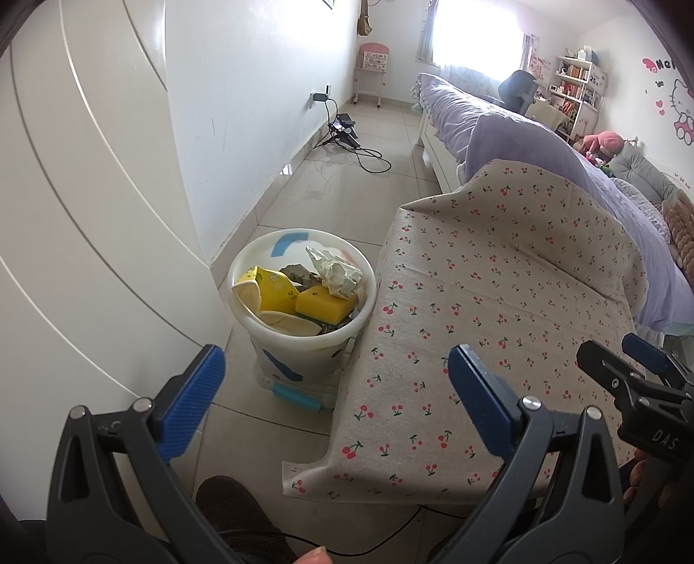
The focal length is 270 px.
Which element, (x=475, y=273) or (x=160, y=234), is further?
(x=475, y=273)

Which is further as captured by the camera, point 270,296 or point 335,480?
point 270,296

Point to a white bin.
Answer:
[278, 356]

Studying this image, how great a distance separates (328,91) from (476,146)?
1391 millimetres

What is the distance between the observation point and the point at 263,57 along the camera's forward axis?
0.574 m

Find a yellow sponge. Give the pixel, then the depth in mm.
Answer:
(323,306), 322 mm

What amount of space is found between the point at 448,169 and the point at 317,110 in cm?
81.7

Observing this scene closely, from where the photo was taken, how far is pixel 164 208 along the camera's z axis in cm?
28.8

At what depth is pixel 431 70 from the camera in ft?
7.228

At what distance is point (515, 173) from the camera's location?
33.6cm

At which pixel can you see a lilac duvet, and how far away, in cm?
[542, 143], 31.2 cm

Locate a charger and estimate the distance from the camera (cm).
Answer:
(347,135), 137.8 cm

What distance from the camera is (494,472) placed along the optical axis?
6.55 inches

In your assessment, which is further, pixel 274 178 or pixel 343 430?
pixel 274 178

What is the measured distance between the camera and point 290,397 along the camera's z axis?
0.395m

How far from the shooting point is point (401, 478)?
17.1 cm

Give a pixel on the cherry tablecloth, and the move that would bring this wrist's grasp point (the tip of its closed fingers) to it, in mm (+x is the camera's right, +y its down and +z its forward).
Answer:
(499,304), offset (221, 7, 180)

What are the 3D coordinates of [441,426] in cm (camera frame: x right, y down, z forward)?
(9.8, 14.2, 20.4)

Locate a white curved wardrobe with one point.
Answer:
[87,217]

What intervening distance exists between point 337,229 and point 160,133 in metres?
0.696

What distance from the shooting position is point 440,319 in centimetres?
28.9

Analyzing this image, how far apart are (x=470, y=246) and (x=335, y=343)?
26.7 cm

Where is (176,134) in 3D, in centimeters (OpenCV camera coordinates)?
(-29.8, -25.9, 38.3)
